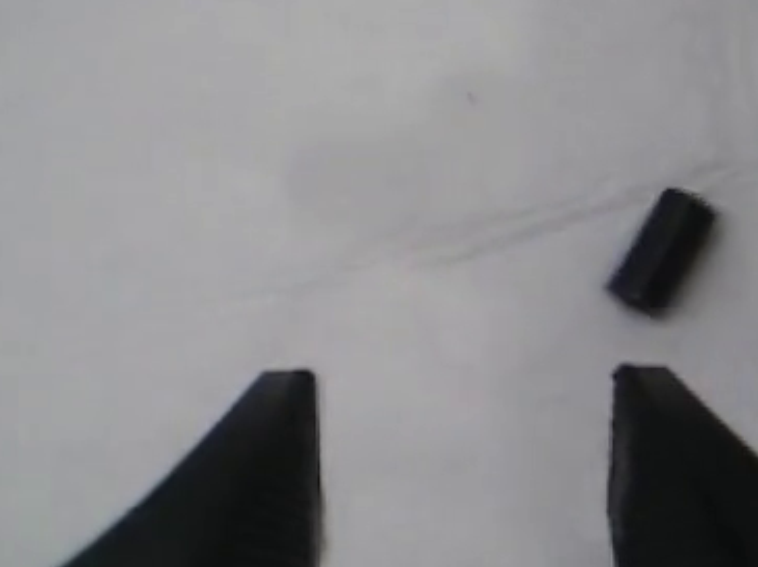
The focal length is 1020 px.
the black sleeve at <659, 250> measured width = 1.7 centimeters
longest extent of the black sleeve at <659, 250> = 3.7 centimeters
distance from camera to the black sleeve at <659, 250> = 28.8 centimeters
